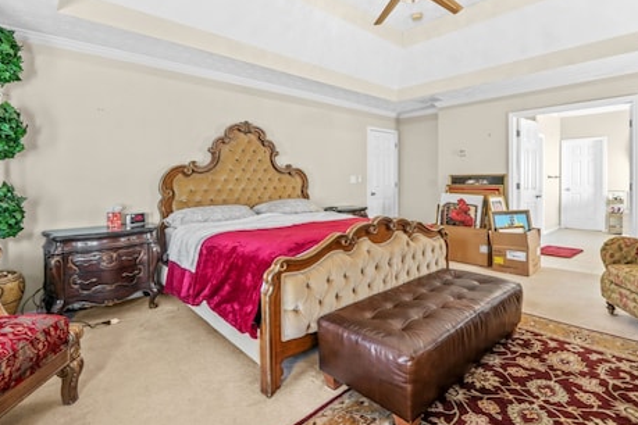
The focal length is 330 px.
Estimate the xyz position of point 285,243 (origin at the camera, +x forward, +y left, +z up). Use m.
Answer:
(2.43, 0.24, -0.21)

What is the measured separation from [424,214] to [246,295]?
5129 mm

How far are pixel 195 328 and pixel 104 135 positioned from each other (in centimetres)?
224

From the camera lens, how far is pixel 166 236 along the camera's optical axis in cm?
379

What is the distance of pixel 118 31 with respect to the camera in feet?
10.1

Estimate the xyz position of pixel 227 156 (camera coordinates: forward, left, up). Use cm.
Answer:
(439, 121, 77)

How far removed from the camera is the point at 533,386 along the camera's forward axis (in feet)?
6.92

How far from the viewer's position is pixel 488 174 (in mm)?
5404

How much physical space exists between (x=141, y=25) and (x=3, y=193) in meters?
1.91

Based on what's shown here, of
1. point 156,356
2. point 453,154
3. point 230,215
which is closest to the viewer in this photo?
point 156,356

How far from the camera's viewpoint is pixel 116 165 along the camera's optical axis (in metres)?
3.62

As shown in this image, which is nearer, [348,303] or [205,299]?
[348,303]

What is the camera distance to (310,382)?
223cm

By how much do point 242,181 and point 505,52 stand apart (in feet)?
13.1

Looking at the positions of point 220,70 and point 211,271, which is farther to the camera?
point 220,70

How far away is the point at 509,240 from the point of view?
175 inches

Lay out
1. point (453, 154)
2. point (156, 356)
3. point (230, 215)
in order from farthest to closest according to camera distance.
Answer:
point (453, 154) > point (230, 215) > point (156, 356)

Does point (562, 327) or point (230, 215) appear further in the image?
point (230, 215)

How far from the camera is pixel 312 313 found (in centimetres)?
214

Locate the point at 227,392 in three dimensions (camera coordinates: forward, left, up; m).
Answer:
(2.16, 0.55, -1.08)

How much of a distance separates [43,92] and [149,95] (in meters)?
0.94

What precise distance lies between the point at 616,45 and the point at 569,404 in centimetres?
395

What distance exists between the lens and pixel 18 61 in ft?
8.89
